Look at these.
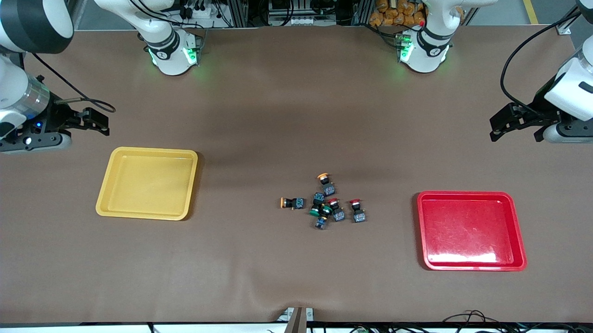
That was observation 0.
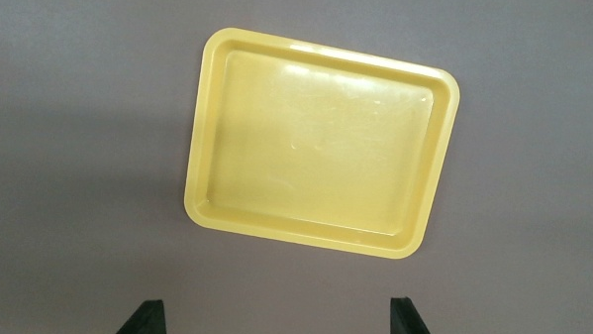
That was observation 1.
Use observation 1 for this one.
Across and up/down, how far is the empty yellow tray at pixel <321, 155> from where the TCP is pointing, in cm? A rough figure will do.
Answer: right 4, up 3
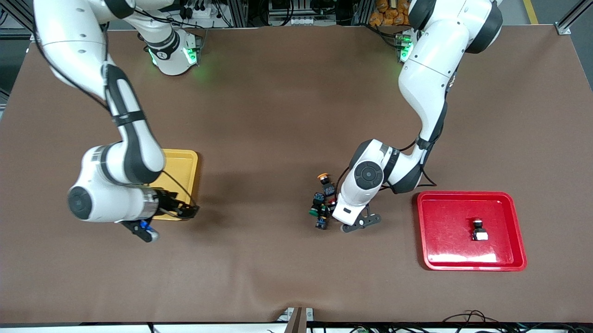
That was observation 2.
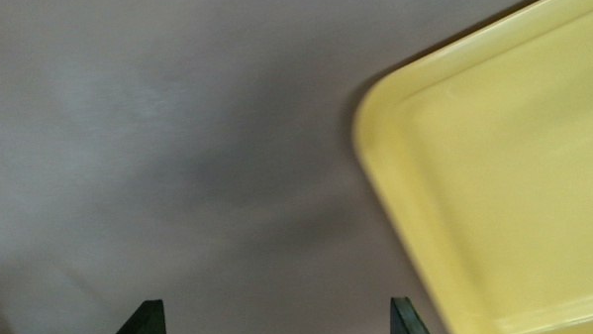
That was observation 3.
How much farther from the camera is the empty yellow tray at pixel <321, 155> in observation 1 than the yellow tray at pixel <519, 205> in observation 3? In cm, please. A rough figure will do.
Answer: 29
